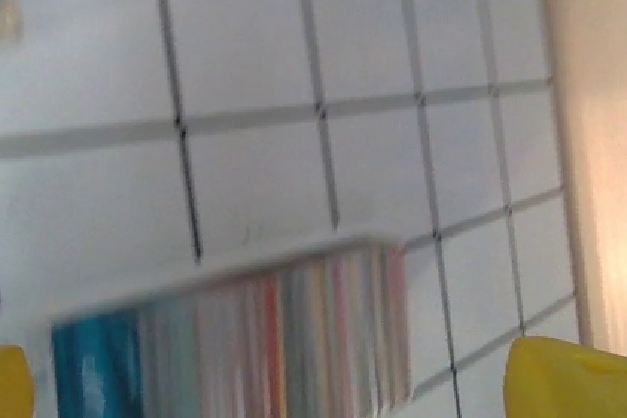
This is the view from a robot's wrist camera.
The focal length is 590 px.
In gripper coordinates, how is the credit cards offset from the fingertips? right by 0.4 centimetres, down by 12.5 centimetres, forward by 11.6 centimetres
